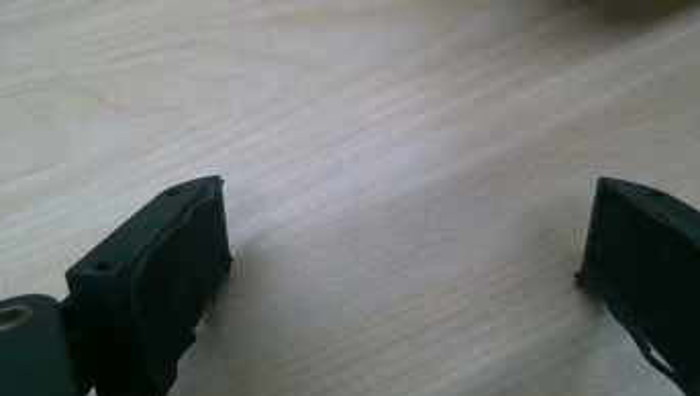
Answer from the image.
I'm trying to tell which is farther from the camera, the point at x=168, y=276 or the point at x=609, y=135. the point at x=609, y=135
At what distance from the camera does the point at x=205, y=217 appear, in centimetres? about 8.1 centimetres
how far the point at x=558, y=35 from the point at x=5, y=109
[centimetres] about 16.4 centimetres
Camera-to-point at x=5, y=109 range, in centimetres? about 12.8 centimetres
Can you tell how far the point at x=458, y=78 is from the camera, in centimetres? about 12.7 centimetres
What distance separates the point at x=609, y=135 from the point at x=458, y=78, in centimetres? about 4.4 centimetres
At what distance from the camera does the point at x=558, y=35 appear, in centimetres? about 13.2 centimetres
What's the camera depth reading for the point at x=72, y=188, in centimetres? about 11.6 centimetres
